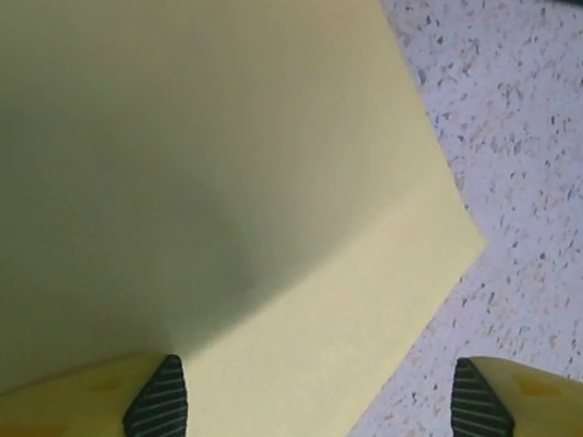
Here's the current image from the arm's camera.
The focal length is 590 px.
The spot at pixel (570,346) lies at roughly twenty centimetres from the camera.
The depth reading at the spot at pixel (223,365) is ten centimetres.
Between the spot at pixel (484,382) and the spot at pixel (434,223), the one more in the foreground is the spot at pixel (484,382).
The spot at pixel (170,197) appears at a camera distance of nine centimetres.
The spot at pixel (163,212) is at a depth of nine centimetres.
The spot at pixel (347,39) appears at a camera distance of ten centimetres.
